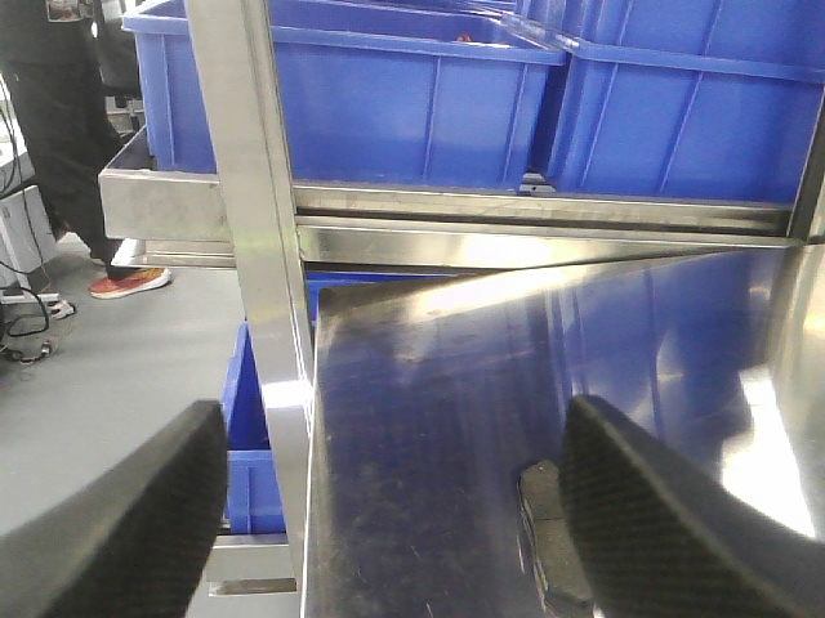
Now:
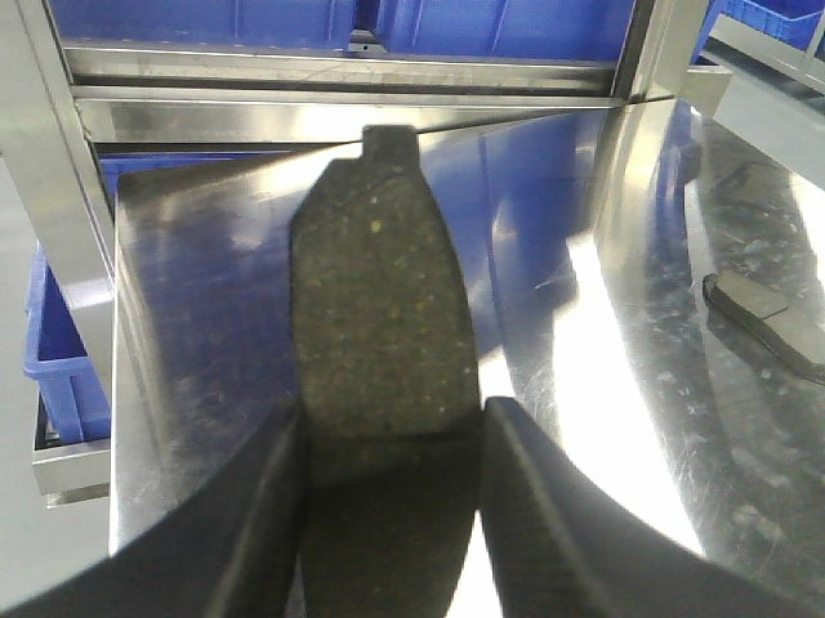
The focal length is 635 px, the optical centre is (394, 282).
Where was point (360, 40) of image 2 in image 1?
[531, 182]
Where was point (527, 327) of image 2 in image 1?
[694, 453]
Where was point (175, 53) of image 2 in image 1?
[376, 191]
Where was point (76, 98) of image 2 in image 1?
[298, 225]
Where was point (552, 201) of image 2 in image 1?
[724, 334]
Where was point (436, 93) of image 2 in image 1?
[603, 228]
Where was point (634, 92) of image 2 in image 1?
[813, 233]
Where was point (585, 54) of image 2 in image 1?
[759, 196]
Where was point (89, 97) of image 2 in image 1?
[307, 224]
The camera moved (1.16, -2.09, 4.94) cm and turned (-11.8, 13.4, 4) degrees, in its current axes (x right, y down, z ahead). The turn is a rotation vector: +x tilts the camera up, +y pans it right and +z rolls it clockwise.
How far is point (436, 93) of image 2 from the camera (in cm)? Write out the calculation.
Match in image 1: (603, 228)
Lens distortion: small
With the camera's turn undone = (603, 228) rotated by (11.8, -13.4, -4) degrees = (444, 88)
Disparity in x = 444 - 436 = 8 px, too small to triangulate
Depth: about 68.3 cm
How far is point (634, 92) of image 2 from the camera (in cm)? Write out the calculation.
Match in image 1: (813, 233)
Lens distortion: small
With the camera's turn undone = (813, 233) rotated by (11.8, -13.4, -4) degrees = (629, 88)
Disparity in x = 629 - 634 = -5 px, too small to triangulate
Depth: about 72.4 cm
